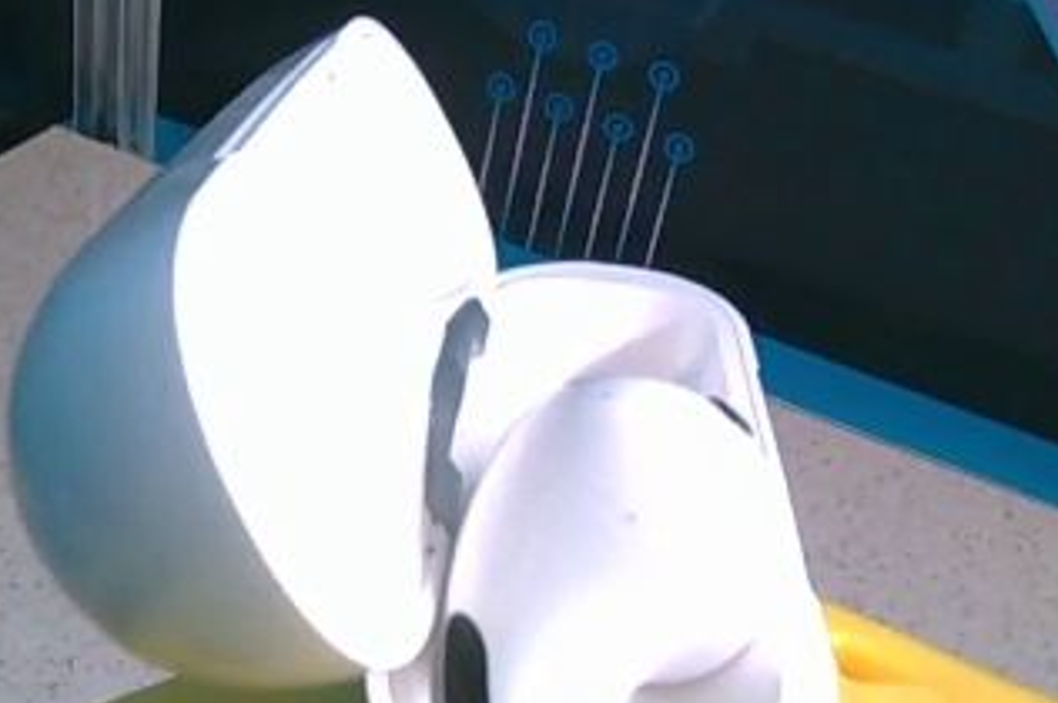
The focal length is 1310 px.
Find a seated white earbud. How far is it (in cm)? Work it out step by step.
Position in the image: (624, 537)
Edges: (487, 653), (751, 441)
Size in pixels = √((751 − 487)² + (653 − 441)²) = 339 px
Physical size ≈ 1.5 cm
Depth = focal length × physical size ÷ size in pixels = 1310 × 1.5 ÷ 339 = 5.8 cm
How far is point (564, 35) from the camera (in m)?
0.731
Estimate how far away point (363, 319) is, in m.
0.064
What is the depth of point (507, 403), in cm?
8.1
